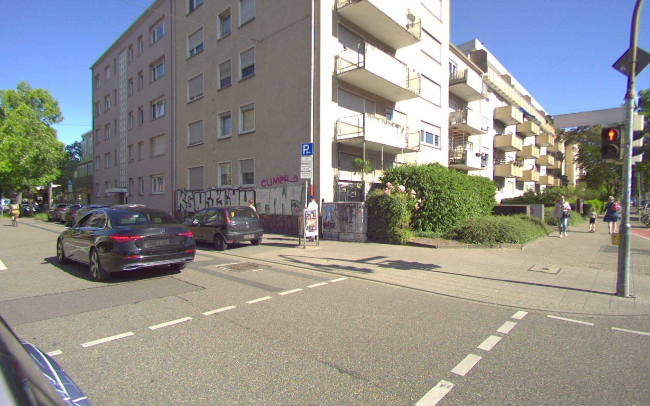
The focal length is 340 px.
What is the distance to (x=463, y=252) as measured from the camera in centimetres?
1006

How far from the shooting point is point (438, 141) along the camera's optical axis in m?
22.7

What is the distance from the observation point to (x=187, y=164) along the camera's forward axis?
21.7 m

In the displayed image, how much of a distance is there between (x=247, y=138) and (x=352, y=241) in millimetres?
8283

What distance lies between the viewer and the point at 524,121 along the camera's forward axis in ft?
125

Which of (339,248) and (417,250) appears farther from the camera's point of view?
(339,248)

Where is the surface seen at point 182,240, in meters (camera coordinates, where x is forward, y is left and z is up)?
(6.53, 2.66, -0.72)

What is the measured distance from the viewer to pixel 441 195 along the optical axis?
12179 mm

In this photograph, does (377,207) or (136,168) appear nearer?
(377,207)

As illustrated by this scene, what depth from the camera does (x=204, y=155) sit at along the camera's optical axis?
2028 centimetres

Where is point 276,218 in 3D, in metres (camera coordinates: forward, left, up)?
(15.74, 2.02, -0.73)

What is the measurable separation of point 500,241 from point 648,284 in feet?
14.2

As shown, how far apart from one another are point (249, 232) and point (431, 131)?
1509 centimetres

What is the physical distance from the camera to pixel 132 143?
2836cm

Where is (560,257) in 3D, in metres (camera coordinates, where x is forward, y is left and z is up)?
(9.11, -6.49, -1.46)

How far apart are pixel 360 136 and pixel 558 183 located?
2027 inches

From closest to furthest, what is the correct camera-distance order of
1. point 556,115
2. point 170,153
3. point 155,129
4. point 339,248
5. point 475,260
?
point 556,115, point 475,260, point 339,248, point 170,153, point 155,129

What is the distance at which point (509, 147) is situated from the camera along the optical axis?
1293 inches

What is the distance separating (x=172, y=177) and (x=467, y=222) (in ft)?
62.3

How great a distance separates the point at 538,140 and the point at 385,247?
45.6 metres

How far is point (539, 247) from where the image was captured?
10932 mm

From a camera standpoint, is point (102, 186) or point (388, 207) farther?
point (102, 186)

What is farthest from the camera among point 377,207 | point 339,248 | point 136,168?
point 136,168
